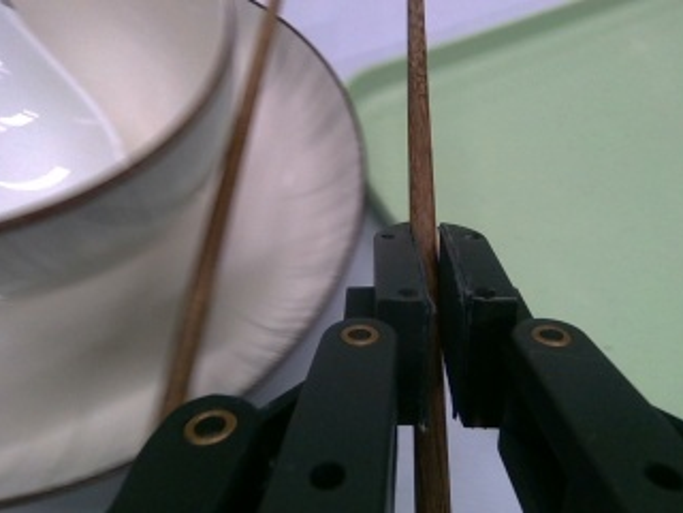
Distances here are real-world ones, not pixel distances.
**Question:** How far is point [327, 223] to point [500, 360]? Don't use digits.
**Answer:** three inches

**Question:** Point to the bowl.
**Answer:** [65, 225]

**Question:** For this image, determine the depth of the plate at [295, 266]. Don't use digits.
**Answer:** six inches

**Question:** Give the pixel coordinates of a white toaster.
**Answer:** not visible

